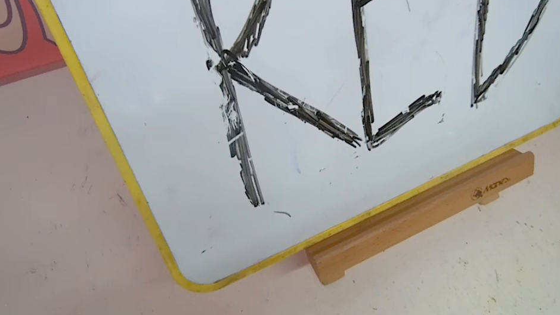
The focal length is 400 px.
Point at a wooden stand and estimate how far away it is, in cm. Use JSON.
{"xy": [473, 189], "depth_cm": 30.0}
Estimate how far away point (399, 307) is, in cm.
31.0
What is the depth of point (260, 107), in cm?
23.7
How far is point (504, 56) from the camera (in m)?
0.293
